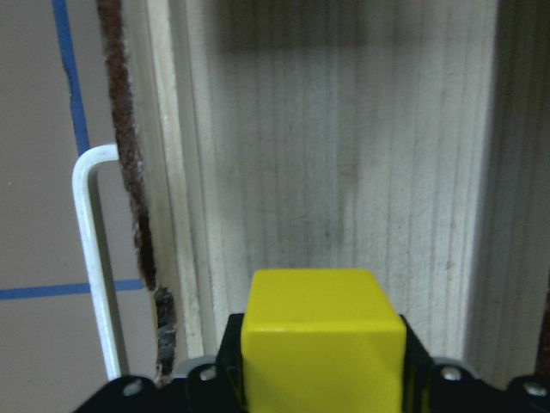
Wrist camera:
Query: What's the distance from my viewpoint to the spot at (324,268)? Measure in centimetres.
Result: ~24 cm
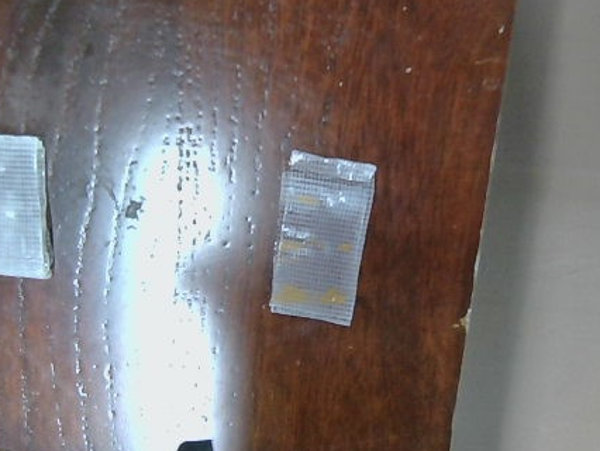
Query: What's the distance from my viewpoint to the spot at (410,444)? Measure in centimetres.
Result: ~26 cm
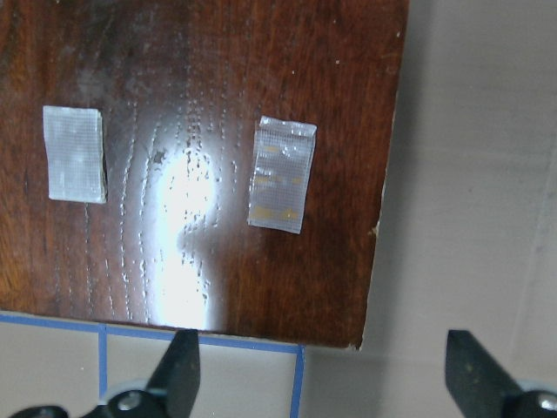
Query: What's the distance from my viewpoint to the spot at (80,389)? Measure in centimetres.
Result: ~50 cm
